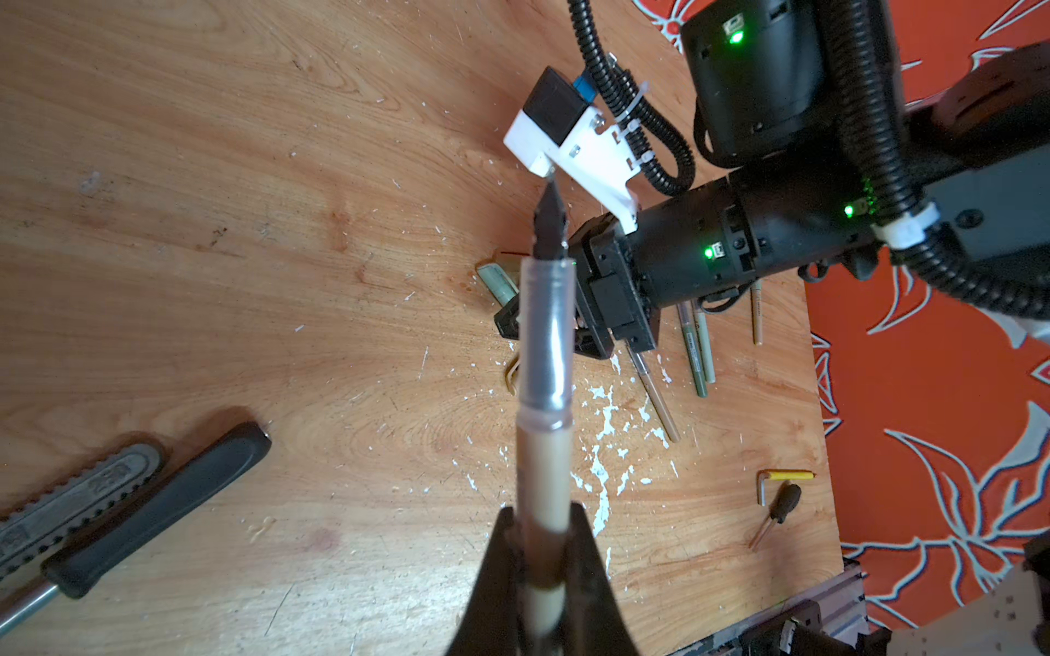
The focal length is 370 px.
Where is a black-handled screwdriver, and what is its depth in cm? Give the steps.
Pixel: (96, 550)
Endpoints: (114, 511), (141, 546)
Span in pixels = √((141 − 114)² + (546 − 511)²) = 44 px
Real span ≈ 1.8 cm
Distance = focal length × real span ÷ span in pixels = 370 × 1.8 ÷ 44 = 15.1 cm
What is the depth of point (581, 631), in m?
0.060
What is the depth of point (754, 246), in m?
0.185
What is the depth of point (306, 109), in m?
0.234
